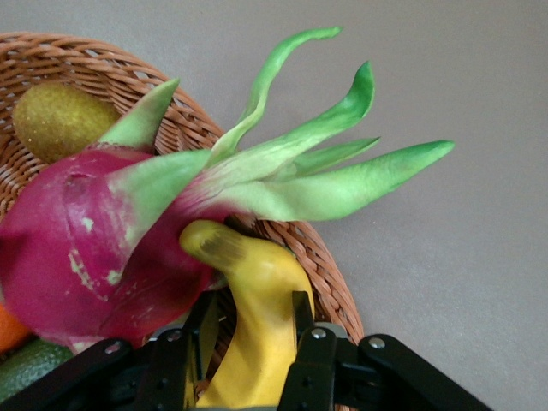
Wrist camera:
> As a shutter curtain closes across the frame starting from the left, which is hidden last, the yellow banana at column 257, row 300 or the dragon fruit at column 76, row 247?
The yellow banana.
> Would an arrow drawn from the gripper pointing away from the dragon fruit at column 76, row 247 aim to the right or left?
Right.
